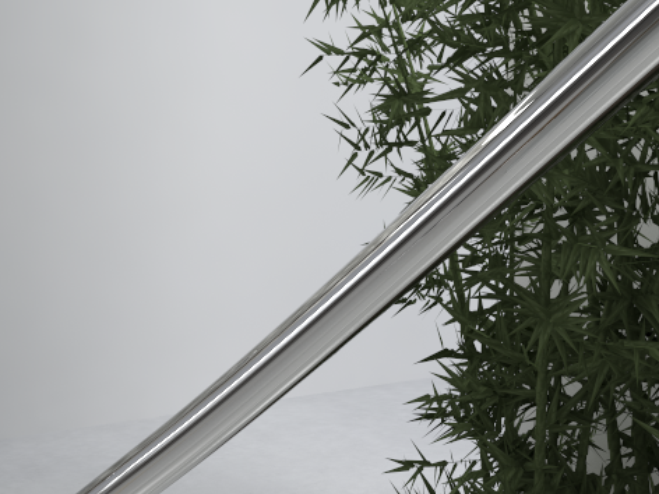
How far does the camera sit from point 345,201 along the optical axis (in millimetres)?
8174

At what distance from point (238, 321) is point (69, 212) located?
1263mm

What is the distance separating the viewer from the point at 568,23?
87.6 inches

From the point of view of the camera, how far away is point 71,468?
646cm

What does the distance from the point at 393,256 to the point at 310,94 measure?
6.95 meters

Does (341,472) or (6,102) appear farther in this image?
(6,102)

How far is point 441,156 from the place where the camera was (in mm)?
3771

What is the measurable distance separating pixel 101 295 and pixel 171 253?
0.49 m

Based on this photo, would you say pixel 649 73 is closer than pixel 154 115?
Yes

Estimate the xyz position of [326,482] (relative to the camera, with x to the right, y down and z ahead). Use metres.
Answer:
(-0.01, 1.12, 5.95)

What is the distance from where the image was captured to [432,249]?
1.11 metres

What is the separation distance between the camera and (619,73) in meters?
0.92

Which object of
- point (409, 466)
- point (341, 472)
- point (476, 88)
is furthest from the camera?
point (341, 472)

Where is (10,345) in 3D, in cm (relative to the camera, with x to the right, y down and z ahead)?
(-179, 55, 720)

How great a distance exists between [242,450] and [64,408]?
1.28 m

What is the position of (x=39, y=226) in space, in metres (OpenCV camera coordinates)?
(-1.64, -0.12, 7.25)

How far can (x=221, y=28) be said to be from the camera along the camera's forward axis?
770 cm

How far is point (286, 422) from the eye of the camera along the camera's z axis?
24.0 feet

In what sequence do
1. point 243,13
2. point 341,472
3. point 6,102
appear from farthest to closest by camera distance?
point 243,13, point 6,102, point 341,472

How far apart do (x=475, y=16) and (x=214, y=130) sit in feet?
15.1

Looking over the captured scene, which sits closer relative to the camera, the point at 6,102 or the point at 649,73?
the point at 649,73

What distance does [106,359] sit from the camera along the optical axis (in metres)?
7.47

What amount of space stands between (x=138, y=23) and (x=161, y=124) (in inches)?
24.2
